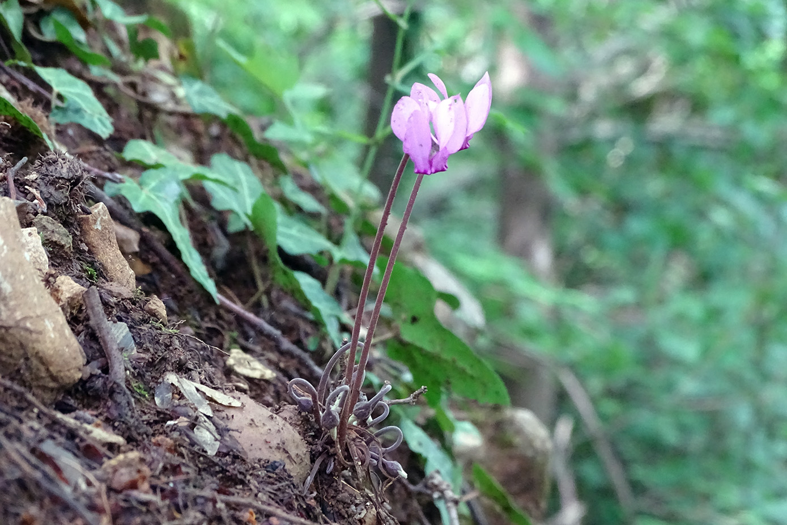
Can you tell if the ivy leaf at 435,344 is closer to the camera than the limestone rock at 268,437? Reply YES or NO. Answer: NO
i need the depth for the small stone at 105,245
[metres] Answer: 0.297 metres
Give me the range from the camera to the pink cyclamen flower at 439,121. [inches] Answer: 10.2 inches
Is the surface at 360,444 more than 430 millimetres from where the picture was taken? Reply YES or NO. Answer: NO
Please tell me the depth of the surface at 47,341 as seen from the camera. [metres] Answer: 0.237 metres
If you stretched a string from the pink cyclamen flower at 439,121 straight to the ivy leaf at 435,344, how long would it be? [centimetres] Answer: 13.0 centimetres
